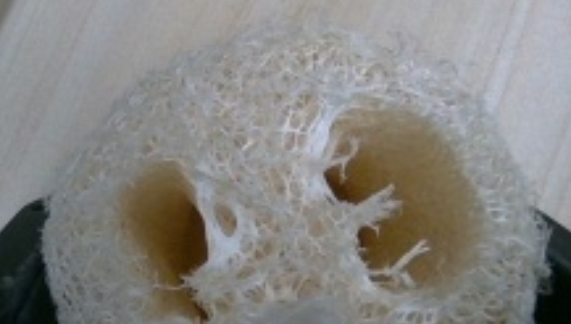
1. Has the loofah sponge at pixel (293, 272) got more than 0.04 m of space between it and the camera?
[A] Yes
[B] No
[A]
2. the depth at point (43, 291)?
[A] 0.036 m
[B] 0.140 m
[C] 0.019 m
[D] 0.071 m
[D]
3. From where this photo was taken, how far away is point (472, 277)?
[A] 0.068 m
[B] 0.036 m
[A]
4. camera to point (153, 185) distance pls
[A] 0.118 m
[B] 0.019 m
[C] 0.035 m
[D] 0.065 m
[D]
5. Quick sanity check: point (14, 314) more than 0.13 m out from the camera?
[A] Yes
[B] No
[B]
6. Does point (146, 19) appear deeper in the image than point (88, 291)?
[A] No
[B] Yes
[B]
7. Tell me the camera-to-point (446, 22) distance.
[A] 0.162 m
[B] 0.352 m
[A]
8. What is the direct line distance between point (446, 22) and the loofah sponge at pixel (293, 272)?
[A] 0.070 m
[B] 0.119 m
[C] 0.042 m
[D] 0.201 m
[B]
